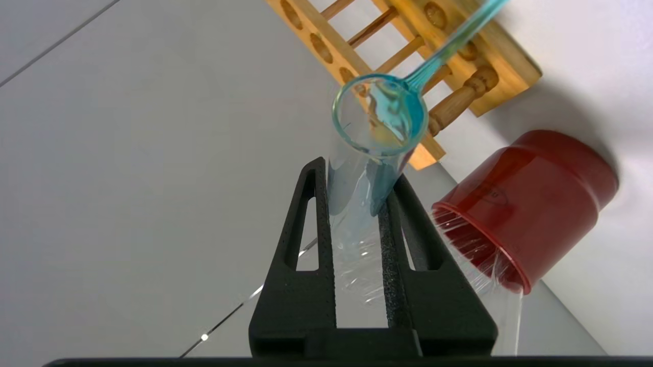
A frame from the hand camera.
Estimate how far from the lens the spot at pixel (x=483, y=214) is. 19.9 cm.
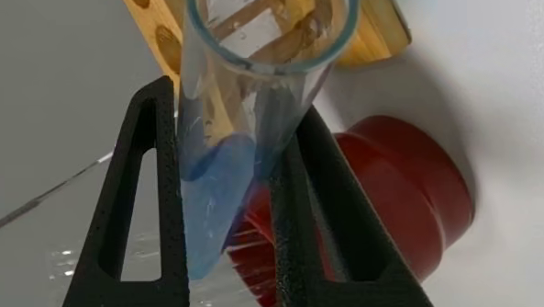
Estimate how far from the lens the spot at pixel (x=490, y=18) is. 21.7 cm.
